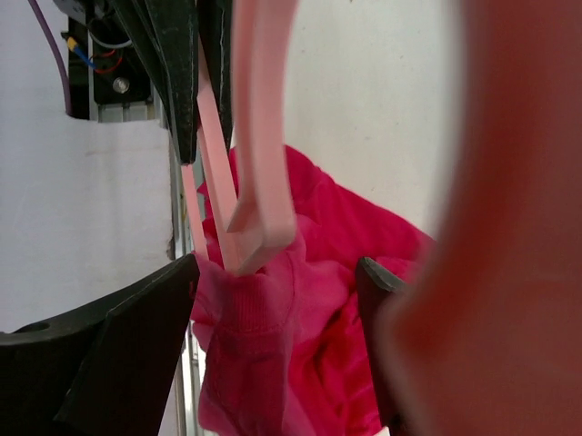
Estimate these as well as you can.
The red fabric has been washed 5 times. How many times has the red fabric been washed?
5 times
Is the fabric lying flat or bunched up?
Bunched up and wrinkled
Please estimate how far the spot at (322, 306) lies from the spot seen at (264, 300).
9.4in
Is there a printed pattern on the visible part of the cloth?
No, the visible cloth is a plain pinkish red with no print.
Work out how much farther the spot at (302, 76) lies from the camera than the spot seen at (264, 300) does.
13.5in
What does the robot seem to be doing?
Handling a piece of cloth
